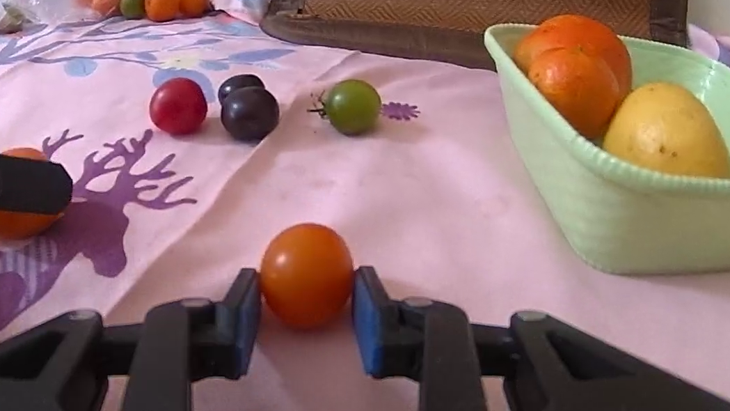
<question>Would pushing the yellow fruit @ (663, 130) toward the green fruit @ (133, 1) send it rightward in this image?</question>
<answer>no</answer>
<question>If the yellow fruit @ (663, 130) and the green tomato @ (350, 105) were both pushed rightward across the camera's view, which of the green tomato @ (350, 105) or the yellow fruit @ (663, 130) would be in the lead?</question>
<answer>the yellow fruit</answer>
<question>With x increasing to the right across the image, is the x-coordinate of the green tomato @ (350, 105) greater than that of the green fruit @ (133, 1)?</question>
<answer>yes</answer>
<question>Nudging the green basket @ (628, 218) so it sits further from the image's vertical centre line means moving it which way, right or left?</question>
<answer>right</answer>
<question>After exchanging the positions of the green fruit @ (133, 1) and the green tomato @ (350, 105), would the camera see the green tomato @ (350, 105) as the nearer of the two?</question>
<answer>no</answer>
<question>Turn this picture through a half turn: is the green basket @ (628, 218) then on the right or left of it?</question>
<answer>left</answer>
